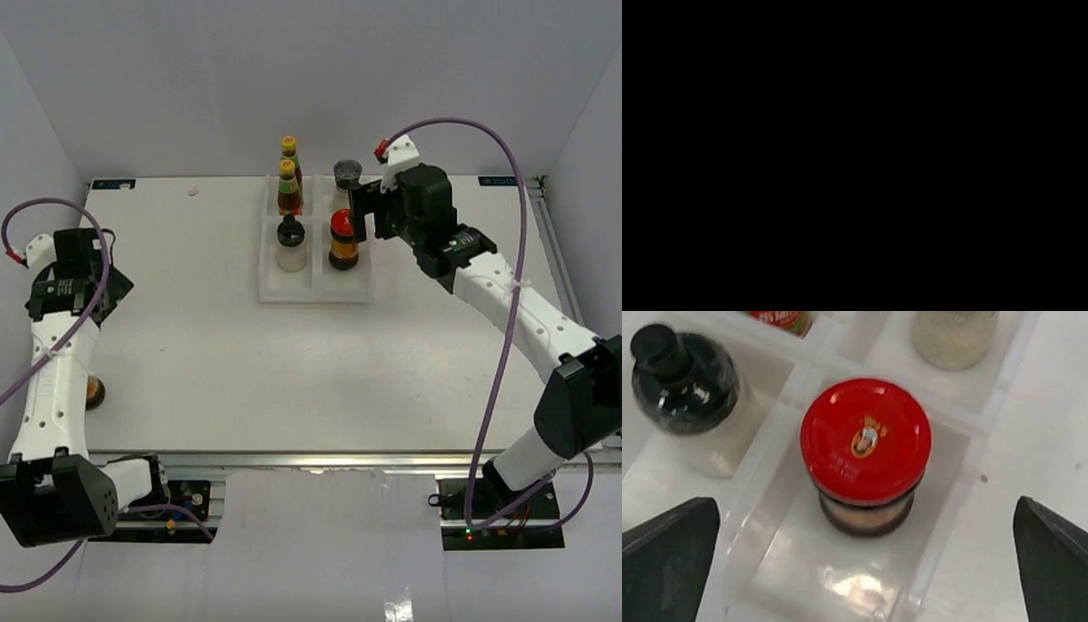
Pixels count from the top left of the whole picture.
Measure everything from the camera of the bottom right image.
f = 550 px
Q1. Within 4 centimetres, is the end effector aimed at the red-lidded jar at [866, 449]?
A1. no

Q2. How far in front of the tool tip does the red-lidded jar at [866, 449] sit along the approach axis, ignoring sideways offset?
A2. About 9.0 centimetres along the axis.

